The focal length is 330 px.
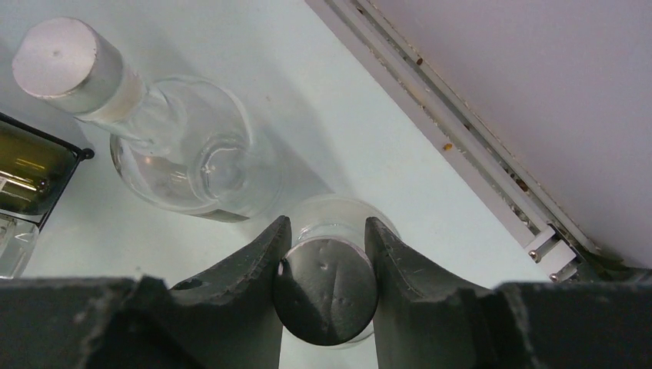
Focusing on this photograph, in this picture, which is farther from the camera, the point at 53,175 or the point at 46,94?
the point at 53,175

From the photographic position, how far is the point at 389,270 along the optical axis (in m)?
0.09

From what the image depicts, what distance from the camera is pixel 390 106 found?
0.36 m

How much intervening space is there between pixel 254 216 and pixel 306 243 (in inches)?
9.07

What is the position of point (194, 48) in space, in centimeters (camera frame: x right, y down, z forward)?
(-15.6, -15.7, 38.0)

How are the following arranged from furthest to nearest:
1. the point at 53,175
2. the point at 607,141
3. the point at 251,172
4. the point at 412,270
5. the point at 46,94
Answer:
the point at 53,175
the point at 607,141
the point at 251,172
the point at 46,94
the point at 412,270

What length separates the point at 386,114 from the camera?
1.166 ft

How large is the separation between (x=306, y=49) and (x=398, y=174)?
0.18m

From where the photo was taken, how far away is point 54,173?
0.30 m

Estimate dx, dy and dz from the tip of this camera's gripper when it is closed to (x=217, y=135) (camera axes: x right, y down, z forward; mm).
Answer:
(-67, -48, 52)

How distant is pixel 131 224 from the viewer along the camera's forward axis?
1.125 ft

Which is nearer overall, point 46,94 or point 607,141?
point 46,94

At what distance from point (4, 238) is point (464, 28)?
464 millimetres

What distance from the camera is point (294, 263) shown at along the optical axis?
100 mm

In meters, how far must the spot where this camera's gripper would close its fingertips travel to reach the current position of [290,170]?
0.20

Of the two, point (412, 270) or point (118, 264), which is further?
point (118, 264)

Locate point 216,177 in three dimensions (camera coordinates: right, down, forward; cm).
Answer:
(-7.2, -0.4, 21.1)

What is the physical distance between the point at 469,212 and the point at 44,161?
406mm

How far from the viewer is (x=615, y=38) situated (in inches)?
8.82

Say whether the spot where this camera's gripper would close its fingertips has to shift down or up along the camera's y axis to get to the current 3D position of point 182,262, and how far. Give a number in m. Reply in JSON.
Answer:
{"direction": "down", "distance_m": 0.061}

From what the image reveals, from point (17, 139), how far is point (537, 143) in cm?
50.0

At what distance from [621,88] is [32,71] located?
0.35 m

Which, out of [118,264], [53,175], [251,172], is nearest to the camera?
[251,172]

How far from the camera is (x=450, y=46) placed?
0.37m

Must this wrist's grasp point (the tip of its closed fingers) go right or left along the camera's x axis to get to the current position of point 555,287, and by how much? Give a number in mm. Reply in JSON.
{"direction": "right", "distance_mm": 24}

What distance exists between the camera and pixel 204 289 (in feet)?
0.24

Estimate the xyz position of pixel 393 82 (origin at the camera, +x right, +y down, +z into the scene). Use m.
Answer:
(0.073, -0.116, 0.374)
